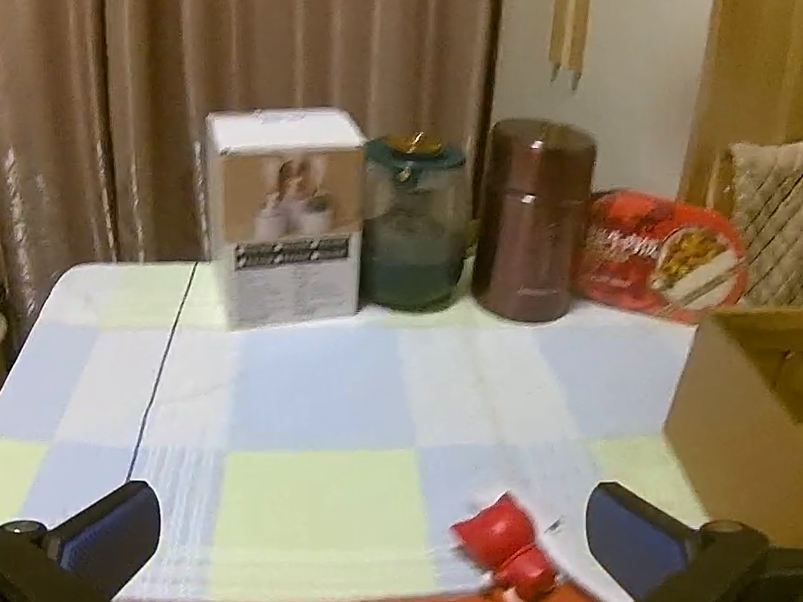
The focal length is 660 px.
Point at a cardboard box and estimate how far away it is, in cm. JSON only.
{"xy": [286, 172], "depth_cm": 56.4}
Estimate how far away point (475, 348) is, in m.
0.631
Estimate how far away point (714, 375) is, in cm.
45.1
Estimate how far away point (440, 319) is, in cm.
67.4
